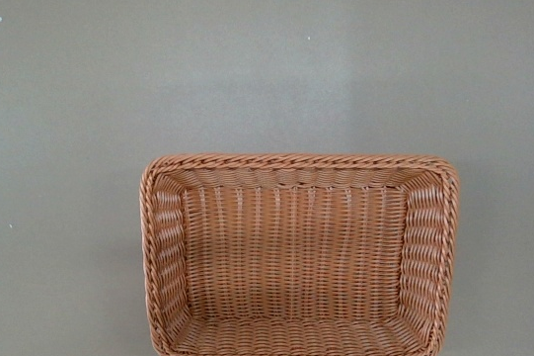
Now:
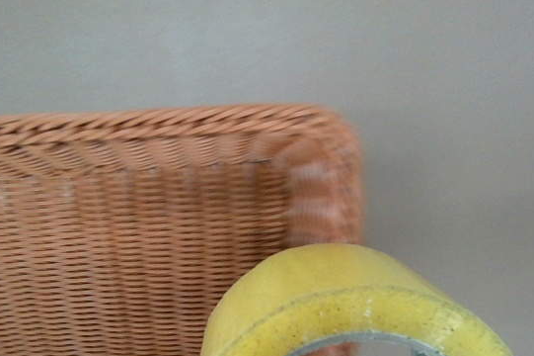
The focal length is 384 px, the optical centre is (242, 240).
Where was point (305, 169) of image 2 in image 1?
[422, 191]
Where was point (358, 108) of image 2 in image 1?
[452, 159]
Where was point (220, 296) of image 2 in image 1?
[359, 268]
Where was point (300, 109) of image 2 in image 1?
[429, 158]
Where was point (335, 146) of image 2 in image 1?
[446, 178]
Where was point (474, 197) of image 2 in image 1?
[524, 216]
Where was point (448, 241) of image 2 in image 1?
[507, 244]
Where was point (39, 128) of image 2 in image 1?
[294, 160]
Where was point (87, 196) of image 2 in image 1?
[288, 201]
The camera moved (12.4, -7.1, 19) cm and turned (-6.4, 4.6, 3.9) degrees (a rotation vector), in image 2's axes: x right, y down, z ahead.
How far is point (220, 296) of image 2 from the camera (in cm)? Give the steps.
Match in image 1: (359, 268)
Lens distortion: small
Without the rotation = (359, 268) rotated by (6.4, -4.6, -3.9) degrees = (326, 218)
Disparity in x = 326 − 220 = 106 px
Pixels from centre = 326 − 242 = 84 px
Depth = (focal length × move right − pixels from centre × move ahead) ÷ disparity = (384 × 12.4 − 84 × 19) ÷ 106 = (4761.6 − 1596) ÷ 106 = 3165.6 ÷ 106 = 29.9 cm
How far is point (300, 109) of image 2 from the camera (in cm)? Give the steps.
Match in image 1: (429, 158)
Lens distortion: small
Without the rotation = (429, 158) rotated by (6.4, -4.6, -3.9) degrees = (390, 104)
Disparity in x = 390 − 300 = 90 px
Pixels from centre = 390 − 242 = 148 px
Depth = (focal length × move right − pixels from centre × move ahead) ÷ disparity = (384 × 12.4 − 148 × 19) ÷ 90 = (4761.6 − 2812) ÷ 90 = 1949.6 ÷ 90 = 21.7 cm
